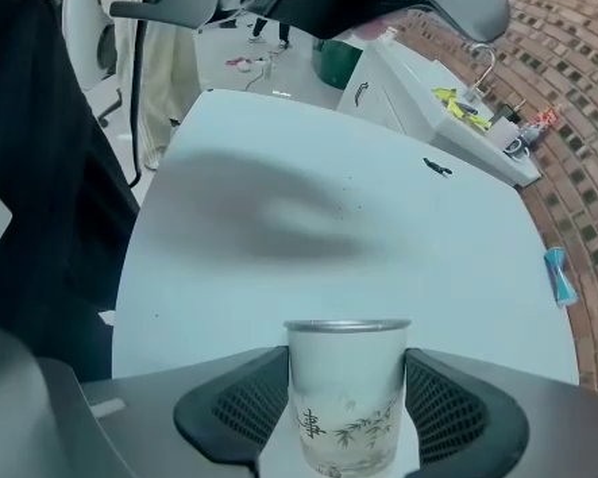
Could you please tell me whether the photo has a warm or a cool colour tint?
A cool, bluish-green tint.
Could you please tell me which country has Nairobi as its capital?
Kenya.
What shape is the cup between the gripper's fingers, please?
It is round and tapered, wider at the rim than at the base.
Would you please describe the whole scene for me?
A gripper holds a paper-like cup decorated with a plant design and a dark written character, above a pale table. Behind the table there is a white counter with a sink and tap beside a brick-patterned wall. Part of a person in dark clothing is visible on the left, and more legs and a dark green bin can be seen in the background.
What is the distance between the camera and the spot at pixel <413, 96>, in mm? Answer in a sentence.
The spot at pixel <413, 96> sits 427 millimetres from the camera.
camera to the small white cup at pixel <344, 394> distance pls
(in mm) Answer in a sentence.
By my estimate, the small white cup at pixel <344, 394> is 80 millimetres from the camera.
